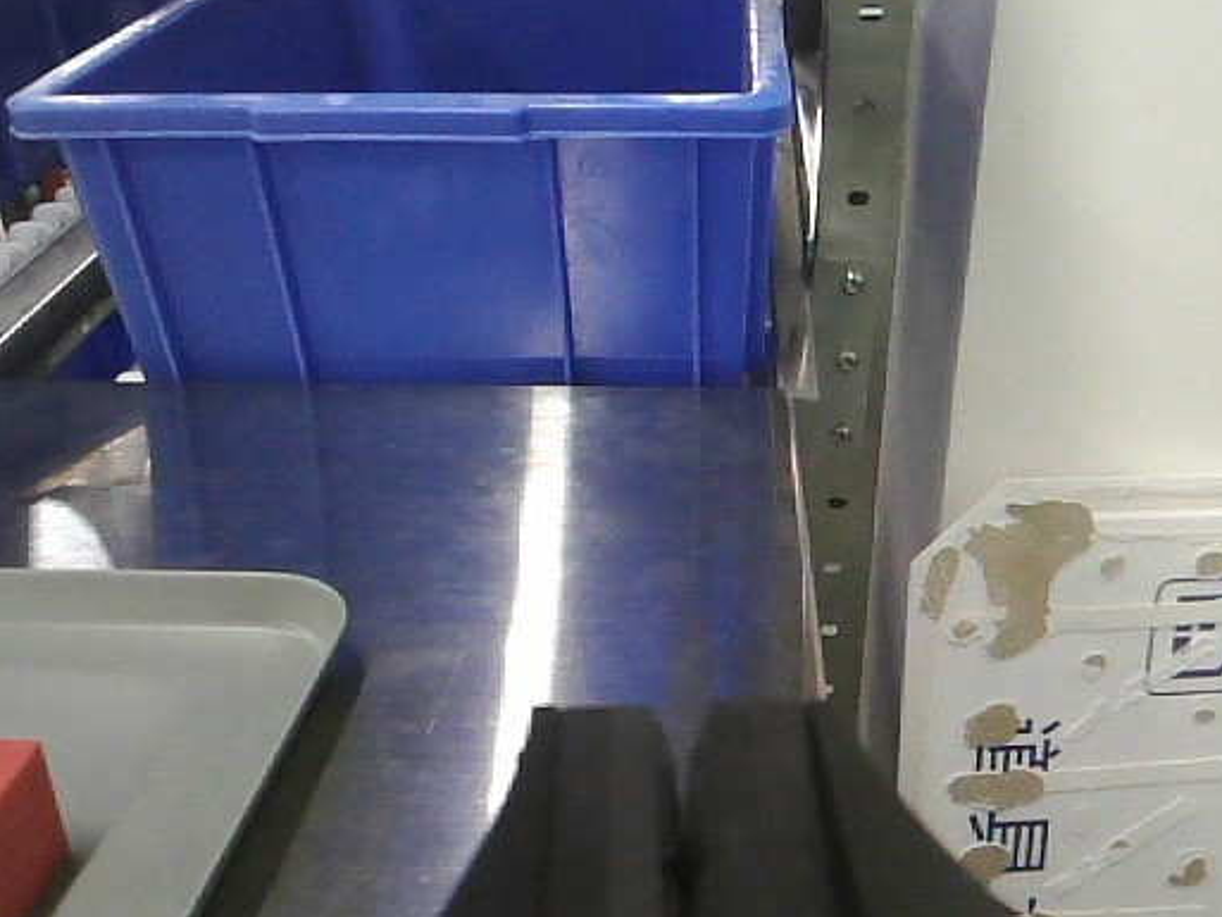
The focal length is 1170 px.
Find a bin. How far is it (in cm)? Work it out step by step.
Position in the image: (446, 158)
Edges: (70, 158), (772, 158)
Size in the image = 772 - 70 = 702 px
True size ≈ 30.9 cm
Distance from the camera = focal length · true size / size in the image = 1170 · 30.9 / 702 = 51.5 cm
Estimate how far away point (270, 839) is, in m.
0.29
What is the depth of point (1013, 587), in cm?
81.3
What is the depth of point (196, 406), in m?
0.54
